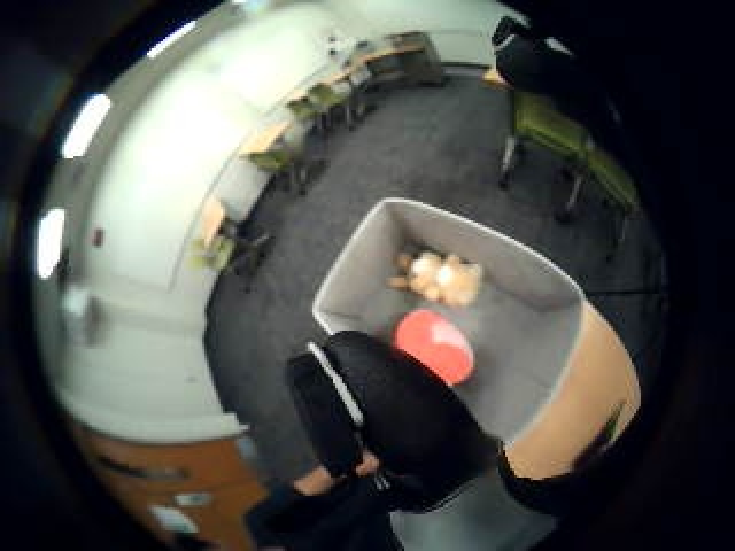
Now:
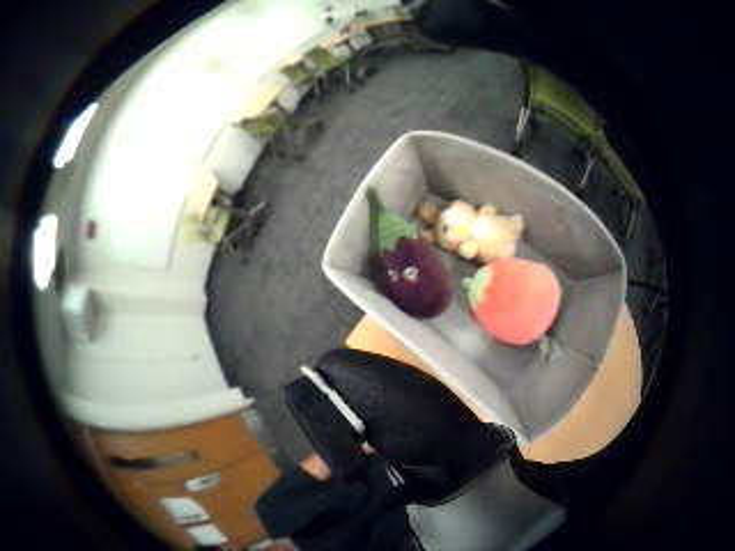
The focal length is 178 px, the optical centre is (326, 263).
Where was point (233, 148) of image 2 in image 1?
[240, 179]
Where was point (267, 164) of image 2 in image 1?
[272, 197]
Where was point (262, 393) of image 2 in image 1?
[258, 420]
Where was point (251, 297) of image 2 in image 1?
[250, 325]
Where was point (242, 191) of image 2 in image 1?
[247, 222]
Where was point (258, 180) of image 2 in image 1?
[263, 212]
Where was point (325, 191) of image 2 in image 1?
[325, 226]
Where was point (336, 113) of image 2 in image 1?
[337, 151]
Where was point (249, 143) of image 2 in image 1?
[256, 175]
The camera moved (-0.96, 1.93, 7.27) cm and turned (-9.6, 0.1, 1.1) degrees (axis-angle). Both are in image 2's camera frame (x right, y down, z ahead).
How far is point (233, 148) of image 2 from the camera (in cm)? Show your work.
In image 1: (240, 179)
Lens distortion: too large to triangulate
Depth by eye ≈ 209.1 cm
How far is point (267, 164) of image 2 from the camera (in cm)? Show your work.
In image 1: (272, 197)
Lens distortion: too large to triangulate
Depth by eye ≈ 230.1 cm
